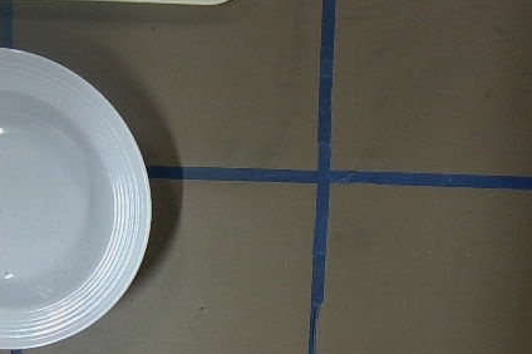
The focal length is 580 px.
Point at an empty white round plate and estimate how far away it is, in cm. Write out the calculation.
Pixel: (9, 196)
Opposite edges: (20, 50), (20, 348)
Span in pixels = 348 - 50 = 298 px
Actual span ≈ 22.1 cm
Depth = focal length * actual span / span in pixels = 580 * 22.1 / 298 = 43.0 cm
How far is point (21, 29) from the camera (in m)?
0.436
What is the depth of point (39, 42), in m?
0.438
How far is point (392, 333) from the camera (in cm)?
47.4
